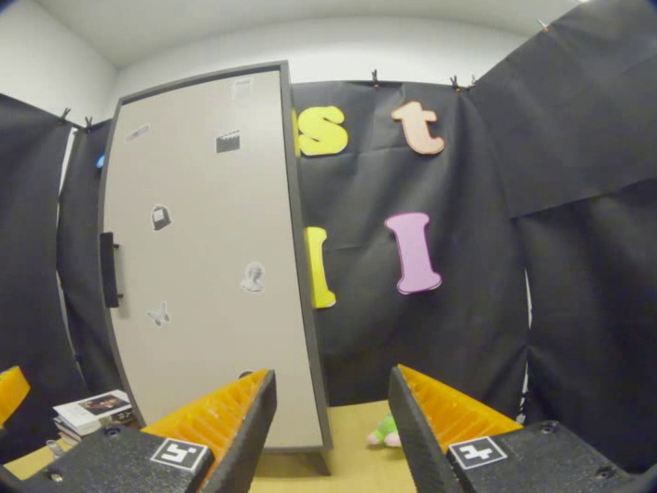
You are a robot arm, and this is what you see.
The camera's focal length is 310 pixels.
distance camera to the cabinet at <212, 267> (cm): 42
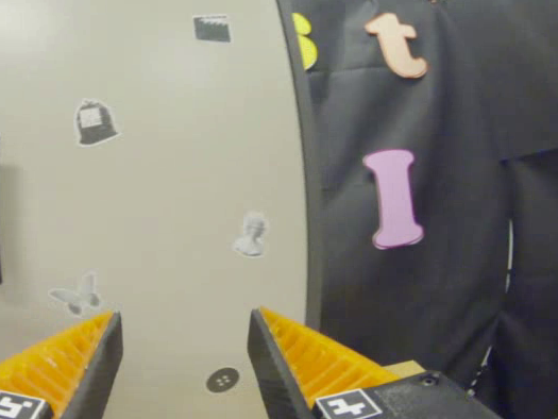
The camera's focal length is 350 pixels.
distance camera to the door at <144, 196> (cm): 29
